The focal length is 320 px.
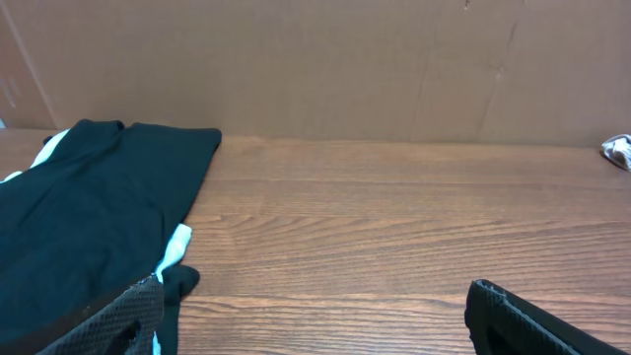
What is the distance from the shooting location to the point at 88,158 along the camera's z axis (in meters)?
0.423

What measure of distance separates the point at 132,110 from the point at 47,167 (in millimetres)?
205

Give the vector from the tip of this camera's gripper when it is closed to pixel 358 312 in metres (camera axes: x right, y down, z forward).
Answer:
(0.038, 0.086, 0.191)

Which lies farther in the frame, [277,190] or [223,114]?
[223,114]

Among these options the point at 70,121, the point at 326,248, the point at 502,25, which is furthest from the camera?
the point at 70,121

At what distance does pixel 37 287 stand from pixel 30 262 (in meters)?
0.035

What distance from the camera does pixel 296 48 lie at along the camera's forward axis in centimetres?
52.8

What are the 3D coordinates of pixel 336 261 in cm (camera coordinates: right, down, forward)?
(2.1, 8.8, 34.0)

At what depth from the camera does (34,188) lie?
346mm

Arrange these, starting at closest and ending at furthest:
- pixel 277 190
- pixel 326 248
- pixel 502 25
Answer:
pixel 326 248 → pixel 277 190 → pixel 502 25

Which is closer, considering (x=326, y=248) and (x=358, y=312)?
(x=358, y=312)

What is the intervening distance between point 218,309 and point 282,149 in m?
0.333

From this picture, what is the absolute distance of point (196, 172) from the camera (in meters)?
0.459

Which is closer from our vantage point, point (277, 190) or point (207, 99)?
point (277, 190)

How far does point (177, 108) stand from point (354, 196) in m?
0.360

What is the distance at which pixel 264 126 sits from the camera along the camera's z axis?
1.979 feet

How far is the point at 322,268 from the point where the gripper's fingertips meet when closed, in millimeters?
242

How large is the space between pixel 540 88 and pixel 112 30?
0.752 meters

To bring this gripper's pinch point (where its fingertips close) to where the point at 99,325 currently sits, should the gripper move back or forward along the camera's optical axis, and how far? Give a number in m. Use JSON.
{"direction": "back", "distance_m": 0.027}

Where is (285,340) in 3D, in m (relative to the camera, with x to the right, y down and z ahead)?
(-0.026, 0.132, 0.259)

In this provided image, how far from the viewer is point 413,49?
1.775ft

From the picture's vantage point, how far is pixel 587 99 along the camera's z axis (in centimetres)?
61.7

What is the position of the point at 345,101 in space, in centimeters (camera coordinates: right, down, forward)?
(5.2, -14.1, 58.5)

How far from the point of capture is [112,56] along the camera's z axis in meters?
0.518

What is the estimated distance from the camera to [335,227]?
15.32 inches

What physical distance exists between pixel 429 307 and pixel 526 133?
1.728ft

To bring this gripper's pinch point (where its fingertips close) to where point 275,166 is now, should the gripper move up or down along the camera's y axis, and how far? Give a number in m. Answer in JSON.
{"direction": "up", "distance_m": 0.053}
